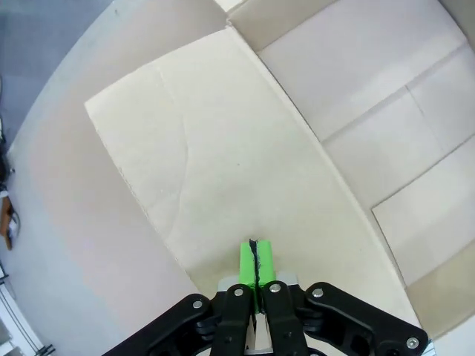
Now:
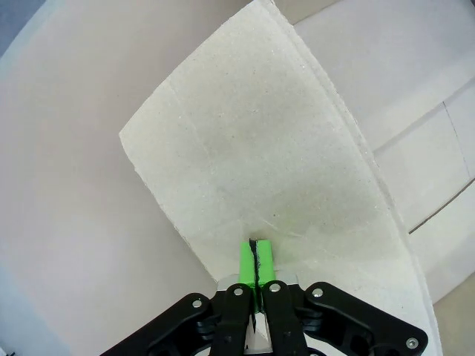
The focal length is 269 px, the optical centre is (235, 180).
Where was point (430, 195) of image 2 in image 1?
[402, 168]
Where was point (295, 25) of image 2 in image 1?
[278, 41]
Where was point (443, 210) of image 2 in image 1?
[417, 182]
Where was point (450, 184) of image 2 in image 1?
[423, 159]
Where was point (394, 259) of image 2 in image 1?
[326, 191]
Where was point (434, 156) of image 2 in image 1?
[402, 134]
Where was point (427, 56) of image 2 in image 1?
[390, 52]
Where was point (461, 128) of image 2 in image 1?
[429, 109]
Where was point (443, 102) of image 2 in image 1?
[408, 88]
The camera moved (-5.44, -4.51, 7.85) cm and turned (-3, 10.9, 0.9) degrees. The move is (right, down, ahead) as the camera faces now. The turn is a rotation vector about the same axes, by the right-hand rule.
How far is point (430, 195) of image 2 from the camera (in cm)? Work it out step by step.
Same point in image 1: (402, 168)
Lens distortion: too large to triangulate
Depth ≈ 21.2 cm
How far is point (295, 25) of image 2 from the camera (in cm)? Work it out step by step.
Same point in image 1: (278, 41)
Lens distortion: too large to triangulate
Depth ≈ 19.1 cm
